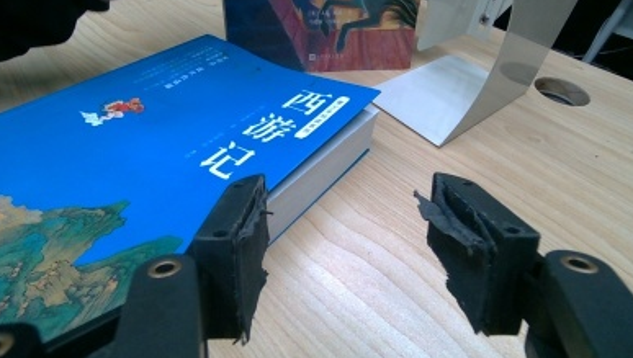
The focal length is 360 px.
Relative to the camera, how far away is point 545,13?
23.9cm

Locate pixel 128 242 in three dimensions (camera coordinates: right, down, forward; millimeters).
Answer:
(-79, 27, 150)

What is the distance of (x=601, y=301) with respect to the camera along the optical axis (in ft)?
0.179

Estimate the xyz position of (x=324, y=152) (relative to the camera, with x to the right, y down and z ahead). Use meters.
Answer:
(0.005, -0.014, 0.197)

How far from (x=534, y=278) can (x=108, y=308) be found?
5.34 inches

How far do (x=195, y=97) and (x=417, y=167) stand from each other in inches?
6.10

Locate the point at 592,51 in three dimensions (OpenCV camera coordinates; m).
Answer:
(1.180, -0.545, 1.489)

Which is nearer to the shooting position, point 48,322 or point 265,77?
point 48,322

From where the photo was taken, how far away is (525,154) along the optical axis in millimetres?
262

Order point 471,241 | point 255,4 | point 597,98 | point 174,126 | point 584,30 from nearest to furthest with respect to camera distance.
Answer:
point 471,241
point 174,126
point 255,4
point 597,98
point 584,30

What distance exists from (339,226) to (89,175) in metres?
0.133

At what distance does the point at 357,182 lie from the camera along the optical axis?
231mm

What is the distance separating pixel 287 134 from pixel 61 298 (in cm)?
12.4

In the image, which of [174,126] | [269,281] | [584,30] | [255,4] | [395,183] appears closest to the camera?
[269,281]

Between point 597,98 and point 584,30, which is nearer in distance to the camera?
point 597,98

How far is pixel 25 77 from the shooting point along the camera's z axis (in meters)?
0.284

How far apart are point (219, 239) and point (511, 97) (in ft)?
1.001

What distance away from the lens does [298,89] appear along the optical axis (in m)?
0.235

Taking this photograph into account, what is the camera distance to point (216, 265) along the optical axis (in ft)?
0.232

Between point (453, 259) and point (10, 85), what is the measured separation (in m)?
0.342

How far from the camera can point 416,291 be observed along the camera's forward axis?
0.593ft

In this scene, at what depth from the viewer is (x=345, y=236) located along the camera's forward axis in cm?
20.1

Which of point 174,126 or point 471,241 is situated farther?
point 174,126
